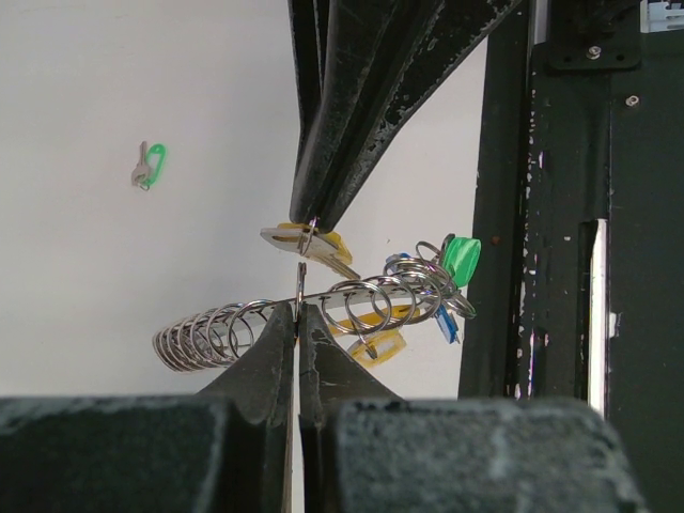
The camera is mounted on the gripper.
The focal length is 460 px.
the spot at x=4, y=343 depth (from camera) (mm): 456
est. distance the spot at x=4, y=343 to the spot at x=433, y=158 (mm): 475
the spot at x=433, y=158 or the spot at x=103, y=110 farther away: spot at x=103, y=110
